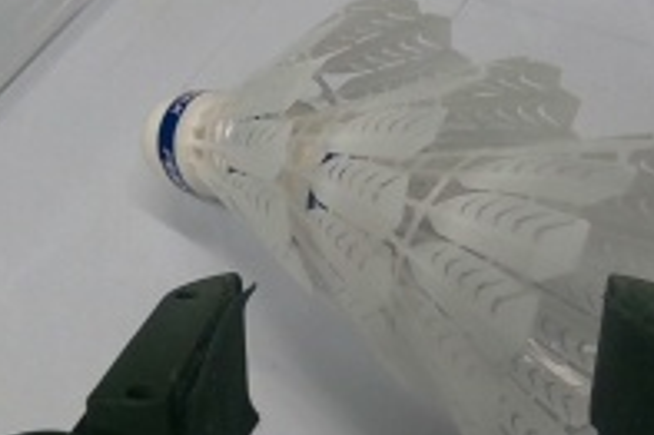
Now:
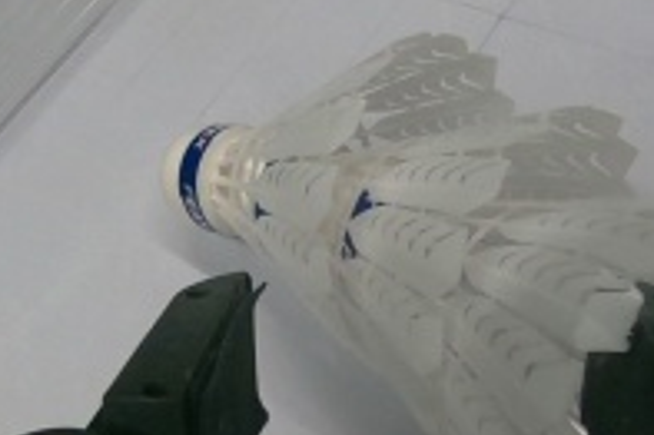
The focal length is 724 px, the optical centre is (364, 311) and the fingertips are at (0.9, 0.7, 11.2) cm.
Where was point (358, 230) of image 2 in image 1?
[317, 182]
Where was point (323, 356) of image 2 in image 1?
[295, 308]
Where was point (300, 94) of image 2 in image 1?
[265, 59]
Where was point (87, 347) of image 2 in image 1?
[71, 300]
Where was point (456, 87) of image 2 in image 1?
[415, 48]
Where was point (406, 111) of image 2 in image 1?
[370, 72]
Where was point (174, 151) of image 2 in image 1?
[152, 117]
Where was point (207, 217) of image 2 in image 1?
[185, 179]
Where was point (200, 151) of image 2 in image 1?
[177, 116]
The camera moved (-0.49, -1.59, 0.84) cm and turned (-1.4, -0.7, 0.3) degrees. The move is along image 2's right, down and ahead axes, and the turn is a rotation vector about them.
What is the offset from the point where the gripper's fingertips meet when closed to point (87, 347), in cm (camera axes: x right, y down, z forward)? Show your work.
Match in image 1: (71, 300)
Lens distortion: small
With the camera's turn undone = (71, 300) rotated by (1.4, 0.7, -0.3) degrees = (81, 284)
Parallax in y = 284 - 347 = -63 px
Pixels from centre = 284 - 311 = -27 px
Depth = (focal length × move down - pixels from centre × move ahead) / parallax = (724 × (-1.59) - (-27) × 0.84) / (-63) = (-1151.16 - (-22.68)) / (-63) = -1128.48 / (-63) = 17.9 cm
Right of the camera = (x - centre x) × depth / focal length = (87 - 364) × 17.9 / 724 = -6.8 cm
Down from the camera = (y - centre y) × depth / focal length = (347 - 311) × 17.9 / 724 = 0.9 cm
Offset = (right, down, depth) - fingertips = (-6.8, 0.9, 17.9) - (0.9, 0.7, 11.2) = (-7.7, 0.2, 6.7) cm
Is that point where the fingertips would close? no
